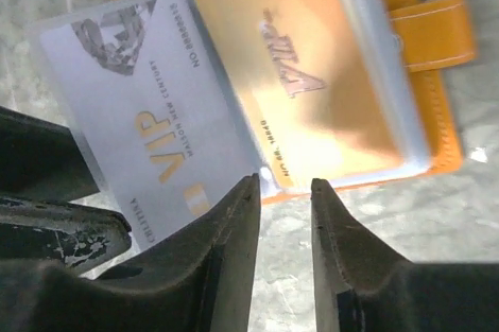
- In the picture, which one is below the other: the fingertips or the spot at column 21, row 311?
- The spot at column 21, row 311
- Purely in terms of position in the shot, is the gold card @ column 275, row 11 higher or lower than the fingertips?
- Higher
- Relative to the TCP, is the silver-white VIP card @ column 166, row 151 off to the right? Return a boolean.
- False
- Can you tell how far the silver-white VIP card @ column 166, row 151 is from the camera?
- 16 cm
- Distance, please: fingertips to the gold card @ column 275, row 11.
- 6 cm
